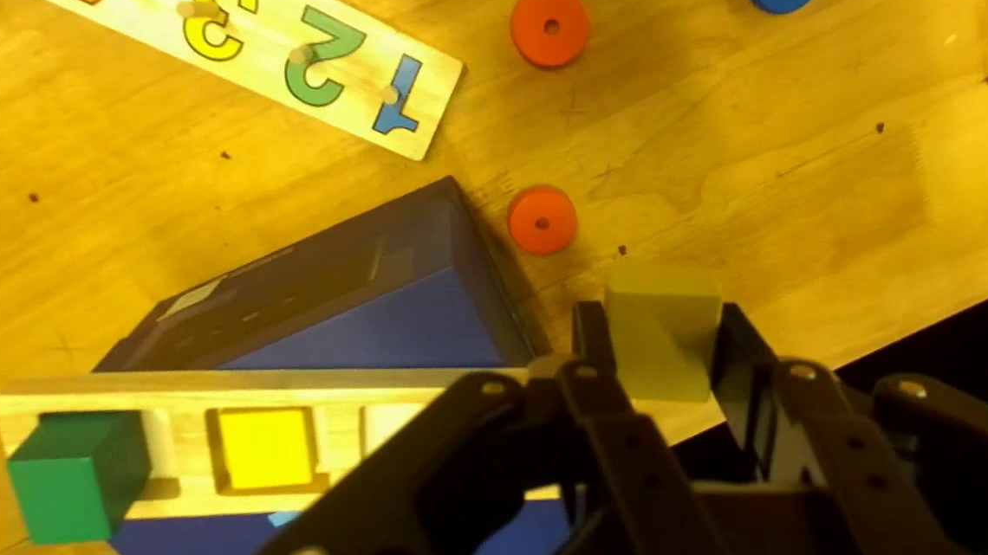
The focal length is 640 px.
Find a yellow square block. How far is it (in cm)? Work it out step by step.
Position in the image: (266, 442)
Opposite edges: (222, 450), (311, 444)
Span in the image = √((311 - 222)² + (450 - 444)²) = 89 px
Physical span ≈ 3.0 cm
Depth = focal length · physical span / span in the image = 640 · 3.0 / 89 = 21.6 cm
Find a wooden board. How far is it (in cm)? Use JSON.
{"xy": [362, 403], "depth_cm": 22.4}
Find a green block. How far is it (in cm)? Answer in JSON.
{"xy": [77, 467], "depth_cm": 19.3}
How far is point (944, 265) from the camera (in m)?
0.400
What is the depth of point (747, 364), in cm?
13.8
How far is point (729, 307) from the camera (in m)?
0.162
